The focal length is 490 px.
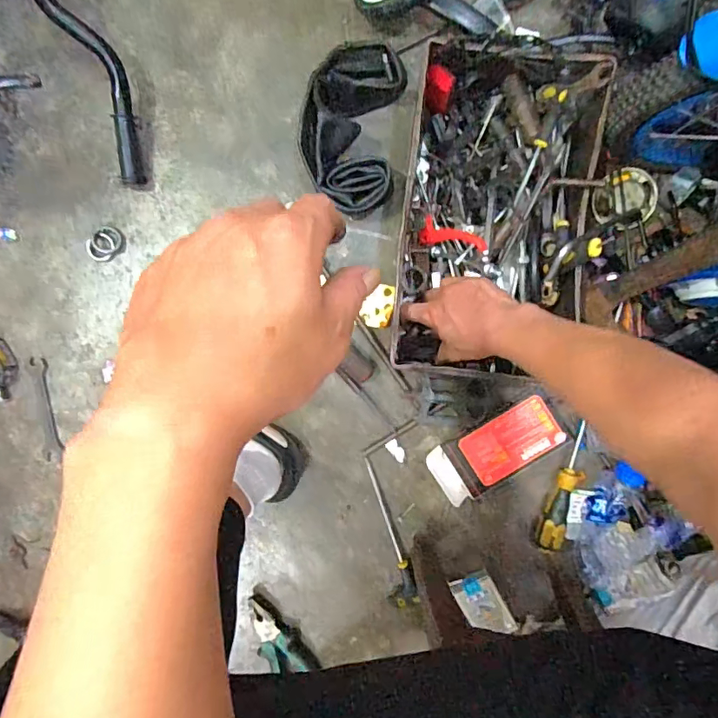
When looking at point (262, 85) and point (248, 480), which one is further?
point (262, 85)

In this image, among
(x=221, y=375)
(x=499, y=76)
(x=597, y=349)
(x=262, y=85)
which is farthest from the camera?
(x=262, y=85)

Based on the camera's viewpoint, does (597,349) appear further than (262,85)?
No

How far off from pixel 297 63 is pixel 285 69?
0.017 m

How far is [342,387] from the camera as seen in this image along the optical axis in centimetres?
66.1

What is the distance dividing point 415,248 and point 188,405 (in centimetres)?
51.5

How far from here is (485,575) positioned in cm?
66.7

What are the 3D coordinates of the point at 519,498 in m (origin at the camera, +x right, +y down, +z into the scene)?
(0.220, 0.192, 0.677)

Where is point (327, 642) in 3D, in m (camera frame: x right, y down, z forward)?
(-0.044, 0.397, 0.689)

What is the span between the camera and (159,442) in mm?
152

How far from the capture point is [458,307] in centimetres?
51.8

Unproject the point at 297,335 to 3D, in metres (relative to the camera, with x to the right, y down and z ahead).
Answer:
(-0.023, -0.009, 0.188)

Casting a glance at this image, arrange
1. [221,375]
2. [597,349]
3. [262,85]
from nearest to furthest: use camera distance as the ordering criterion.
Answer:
[221,375] → [597,349] → [262,85]

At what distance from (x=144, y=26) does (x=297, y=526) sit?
685mm

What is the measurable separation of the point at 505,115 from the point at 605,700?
0.594 m

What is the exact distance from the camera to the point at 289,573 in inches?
26.93

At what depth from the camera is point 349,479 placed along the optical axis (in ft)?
2.215

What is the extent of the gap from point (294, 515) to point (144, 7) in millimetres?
692

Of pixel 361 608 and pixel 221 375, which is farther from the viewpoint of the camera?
pixel 361 608

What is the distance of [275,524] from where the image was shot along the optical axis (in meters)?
0.682

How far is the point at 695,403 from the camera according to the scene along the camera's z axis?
0.892 ft

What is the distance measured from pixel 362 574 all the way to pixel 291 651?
0.145 metres

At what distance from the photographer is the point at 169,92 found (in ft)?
2.098
